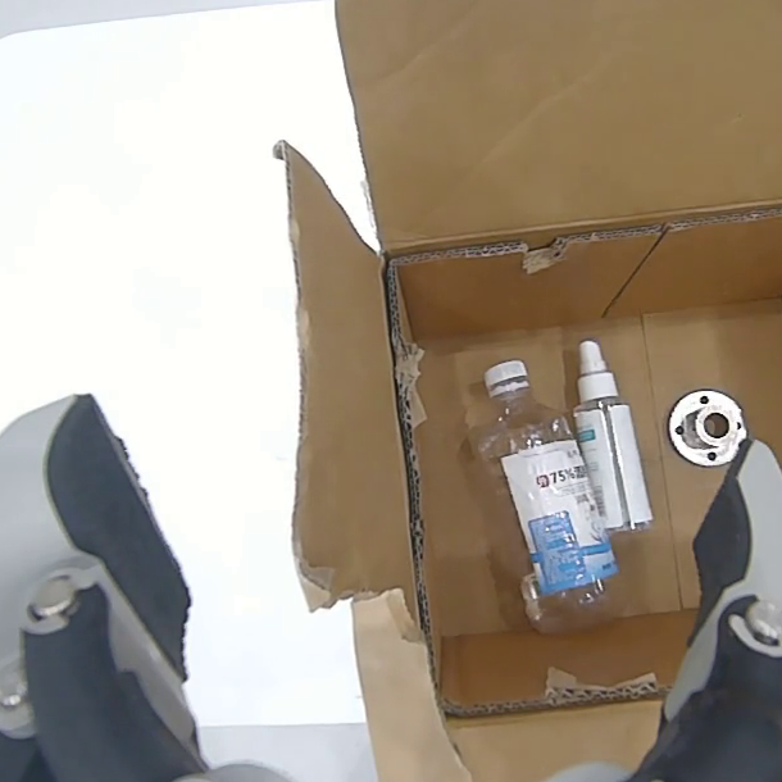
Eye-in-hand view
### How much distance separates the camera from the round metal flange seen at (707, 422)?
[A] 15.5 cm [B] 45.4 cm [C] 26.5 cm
[B]

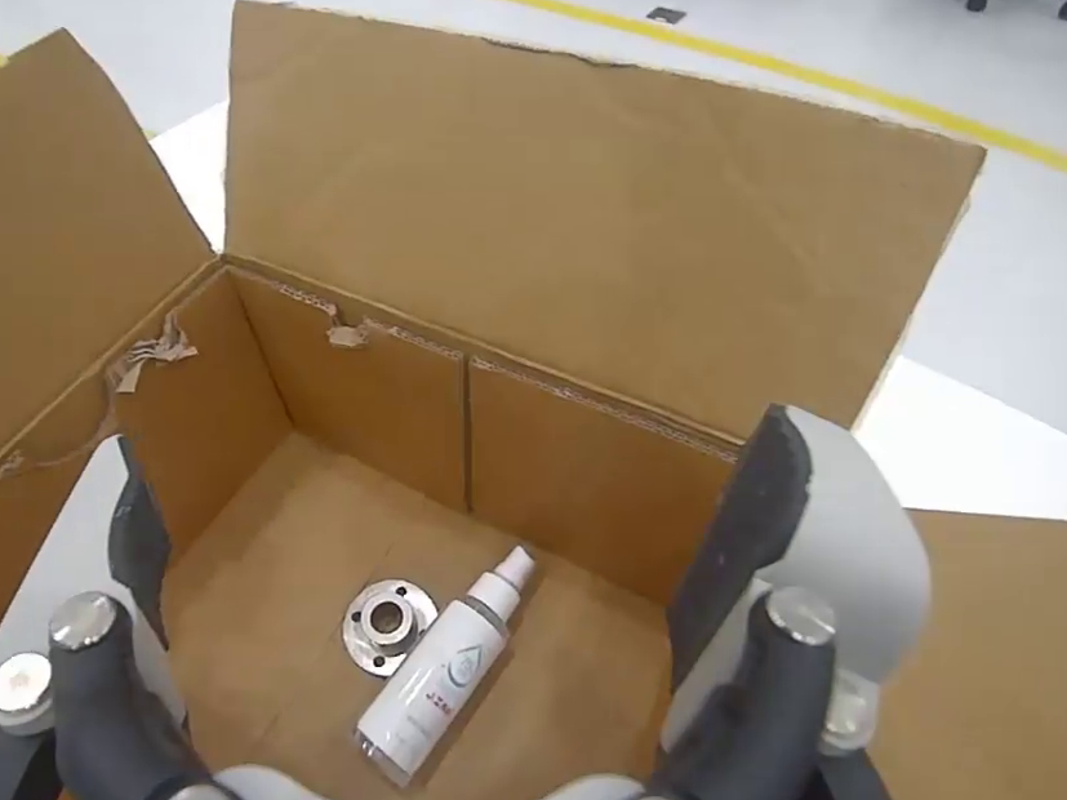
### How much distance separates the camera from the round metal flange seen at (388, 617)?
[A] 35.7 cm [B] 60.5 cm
[A]

